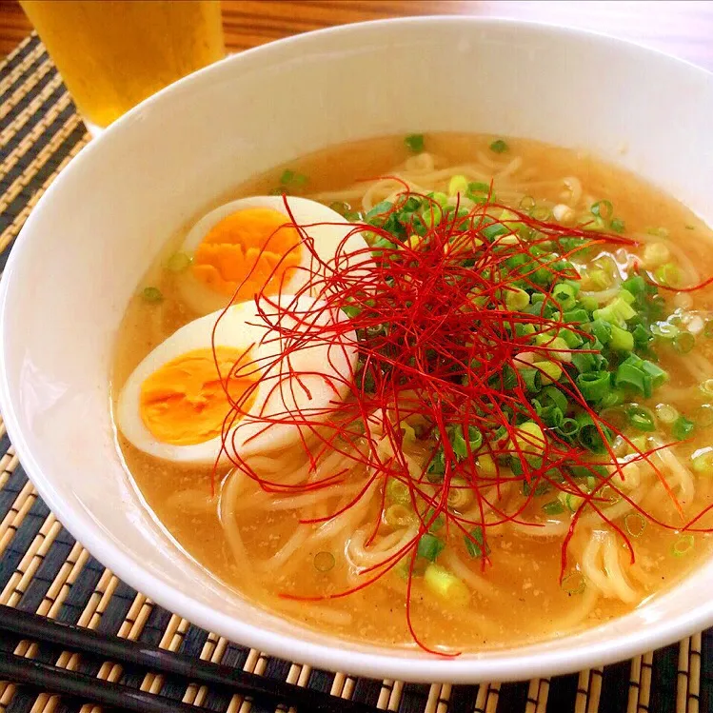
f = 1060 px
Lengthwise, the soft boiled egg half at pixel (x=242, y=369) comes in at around 6 centimeters.
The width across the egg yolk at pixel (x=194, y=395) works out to 3 centimeters.
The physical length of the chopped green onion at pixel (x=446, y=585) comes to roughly 1 centimeter.
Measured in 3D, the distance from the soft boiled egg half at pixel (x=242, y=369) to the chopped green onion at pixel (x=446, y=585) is 6 centimeters.
